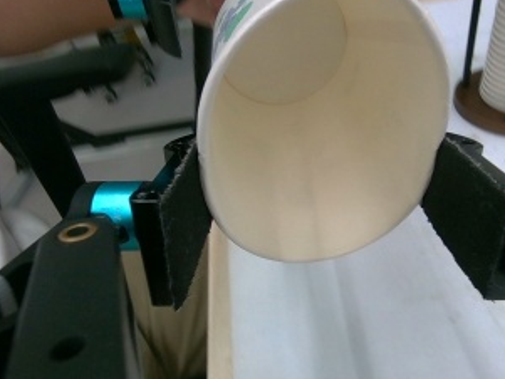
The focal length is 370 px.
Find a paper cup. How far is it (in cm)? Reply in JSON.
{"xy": [322, 108], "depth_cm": 15.7}
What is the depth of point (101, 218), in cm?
7.4
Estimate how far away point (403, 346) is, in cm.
18.9
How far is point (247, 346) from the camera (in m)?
0.201
